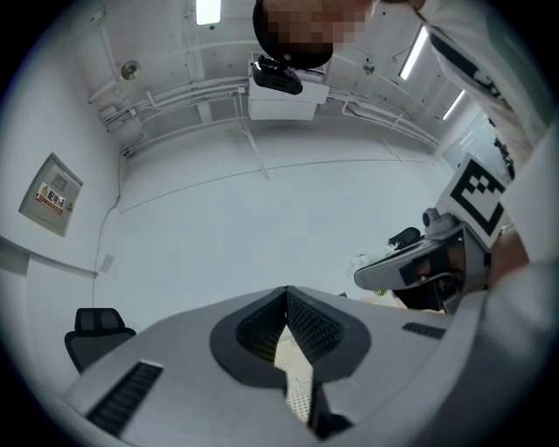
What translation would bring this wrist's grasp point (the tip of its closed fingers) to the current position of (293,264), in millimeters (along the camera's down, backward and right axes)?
(234, -764, 76)

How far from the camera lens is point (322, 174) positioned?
126.7 cm

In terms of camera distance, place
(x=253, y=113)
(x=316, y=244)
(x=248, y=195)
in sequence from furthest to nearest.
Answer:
(x=253, y=113) → (x=248, y=195) → (x=316, y=244)

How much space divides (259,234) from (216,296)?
513 mm

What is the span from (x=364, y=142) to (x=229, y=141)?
6.612 feet

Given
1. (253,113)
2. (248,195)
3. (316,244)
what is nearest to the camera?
(316,244)

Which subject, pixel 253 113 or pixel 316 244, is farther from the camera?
pixel 253 113

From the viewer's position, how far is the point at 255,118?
127.2 centimetres

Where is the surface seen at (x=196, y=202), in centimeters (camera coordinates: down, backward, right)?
(-16.5, -97.6, -69.8)

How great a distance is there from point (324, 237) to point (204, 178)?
3.806ft

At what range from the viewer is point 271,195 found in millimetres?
1086

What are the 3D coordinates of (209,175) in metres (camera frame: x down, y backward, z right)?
(-0.436, -1.097, -0.661)

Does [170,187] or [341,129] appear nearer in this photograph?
[170,187]

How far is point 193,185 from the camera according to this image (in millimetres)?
1039

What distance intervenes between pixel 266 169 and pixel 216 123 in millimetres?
990

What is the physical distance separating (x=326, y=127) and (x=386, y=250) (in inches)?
84.31

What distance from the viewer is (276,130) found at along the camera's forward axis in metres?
1.512

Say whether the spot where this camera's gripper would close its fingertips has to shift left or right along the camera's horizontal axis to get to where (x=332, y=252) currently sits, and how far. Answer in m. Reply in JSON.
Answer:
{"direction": "right", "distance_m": 0.379}

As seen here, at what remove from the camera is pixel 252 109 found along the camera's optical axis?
116.9cm

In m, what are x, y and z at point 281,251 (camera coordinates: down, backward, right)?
(0.202, -0.904, 0.006)

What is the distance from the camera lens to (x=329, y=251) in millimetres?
943

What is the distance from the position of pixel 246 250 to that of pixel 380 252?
2.515ft

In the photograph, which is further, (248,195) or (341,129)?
(341,129)

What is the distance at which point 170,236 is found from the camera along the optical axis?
84.3 cm

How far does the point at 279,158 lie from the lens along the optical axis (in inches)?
50.63

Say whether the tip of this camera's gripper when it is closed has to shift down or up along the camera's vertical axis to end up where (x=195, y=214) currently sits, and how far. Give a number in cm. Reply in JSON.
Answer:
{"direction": "up", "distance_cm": 12.2}

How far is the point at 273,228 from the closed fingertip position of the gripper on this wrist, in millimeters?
862
